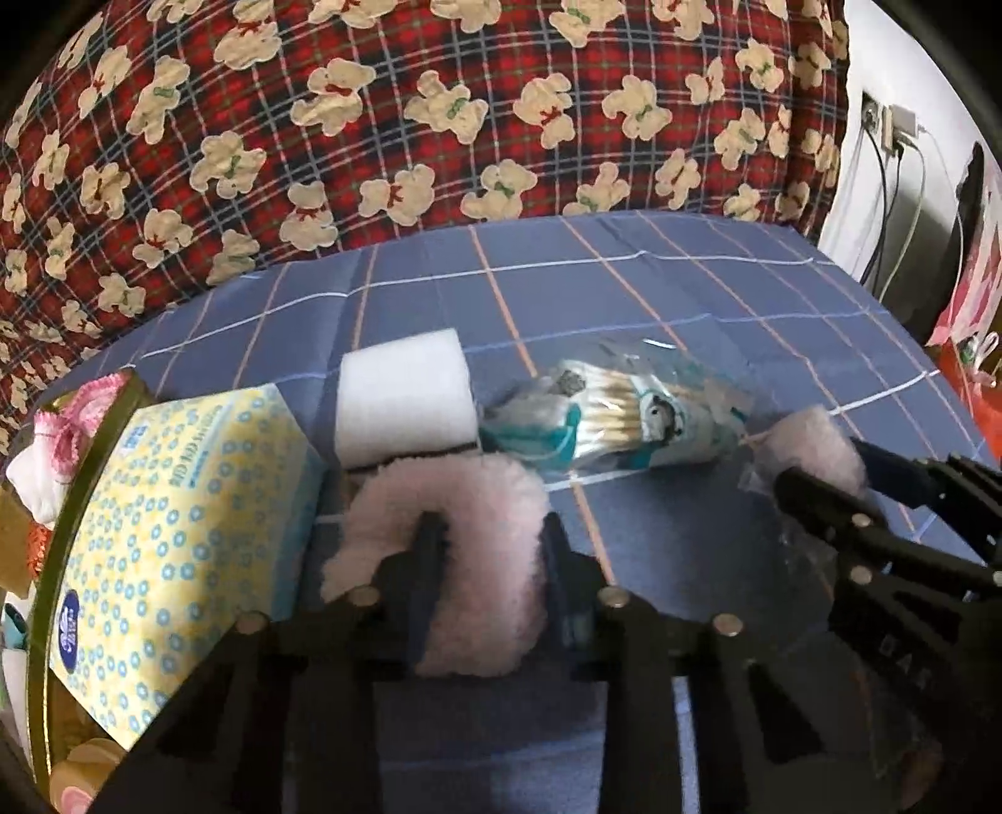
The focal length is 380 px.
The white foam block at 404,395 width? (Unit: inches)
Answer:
2
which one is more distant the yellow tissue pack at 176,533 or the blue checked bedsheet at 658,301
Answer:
blue checked bedsheet
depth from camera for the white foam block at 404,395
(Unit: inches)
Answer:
5
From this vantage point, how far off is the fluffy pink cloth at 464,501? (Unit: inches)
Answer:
4
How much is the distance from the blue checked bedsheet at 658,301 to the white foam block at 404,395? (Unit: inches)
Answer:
7
